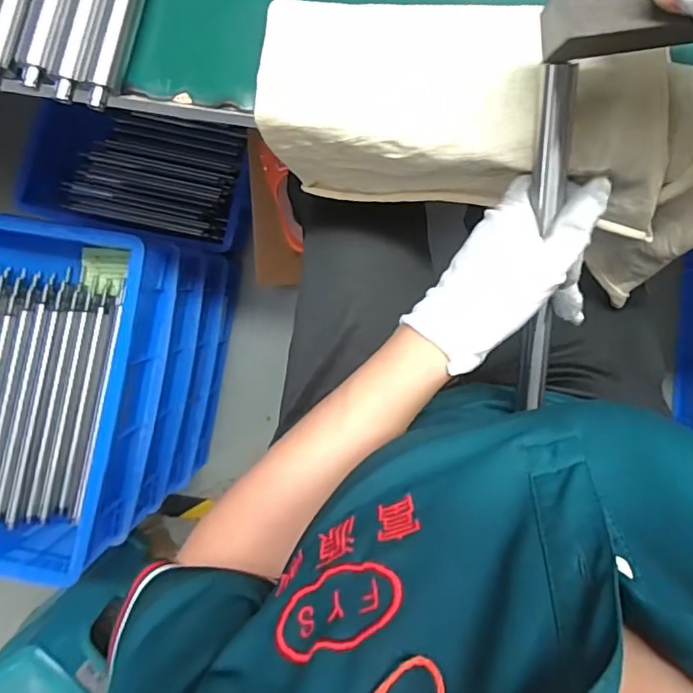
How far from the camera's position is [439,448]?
25.2 centimetres

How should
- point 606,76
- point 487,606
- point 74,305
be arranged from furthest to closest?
1. point 74,305
2. point 606,76
3. point 487,606

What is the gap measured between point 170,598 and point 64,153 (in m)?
0.971

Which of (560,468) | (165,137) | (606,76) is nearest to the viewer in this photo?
(560,468)

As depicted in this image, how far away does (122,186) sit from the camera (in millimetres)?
968

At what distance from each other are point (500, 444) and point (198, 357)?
29.80 inches

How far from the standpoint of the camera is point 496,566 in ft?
0.687

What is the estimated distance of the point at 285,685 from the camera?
7.91 inches

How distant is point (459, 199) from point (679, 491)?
0.223 m

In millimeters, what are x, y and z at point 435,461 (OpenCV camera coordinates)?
(41, 48, 247)

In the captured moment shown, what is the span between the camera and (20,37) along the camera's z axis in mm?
282

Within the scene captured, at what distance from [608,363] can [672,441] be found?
229 mm

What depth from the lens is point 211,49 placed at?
295mm

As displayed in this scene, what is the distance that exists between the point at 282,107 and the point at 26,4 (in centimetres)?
15.5

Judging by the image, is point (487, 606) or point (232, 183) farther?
point (232, 183)

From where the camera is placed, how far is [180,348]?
845 mm

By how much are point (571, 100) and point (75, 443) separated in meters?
0.700

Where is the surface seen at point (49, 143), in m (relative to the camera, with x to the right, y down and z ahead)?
(-0.551, -0.388, 0.972)

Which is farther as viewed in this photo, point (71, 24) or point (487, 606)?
point (71, 24)

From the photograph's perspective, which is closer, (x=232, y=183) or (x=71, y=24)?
(x=71, y=24)

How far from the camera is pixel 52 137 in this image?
0.972 m

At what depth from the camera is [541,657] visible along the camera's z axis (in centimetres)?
18.4

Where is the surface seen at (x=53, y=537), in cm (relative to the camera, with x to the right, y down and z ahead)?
(-35.6, 22.1, 74.3)
